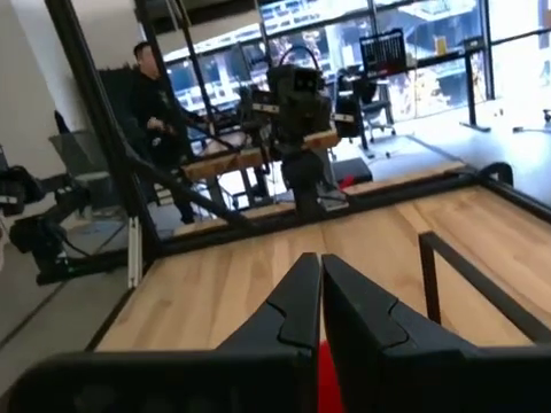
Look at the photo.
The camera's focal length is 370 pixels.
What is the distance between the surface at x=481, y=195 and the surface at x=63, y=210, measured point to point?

Roughly 0.946 m.

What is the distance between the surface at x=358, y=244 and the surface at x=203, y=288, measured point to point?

Roughly 0.286 m.

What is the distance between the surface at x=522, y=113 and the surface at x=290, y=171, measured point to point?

Roughly 4.884 m.

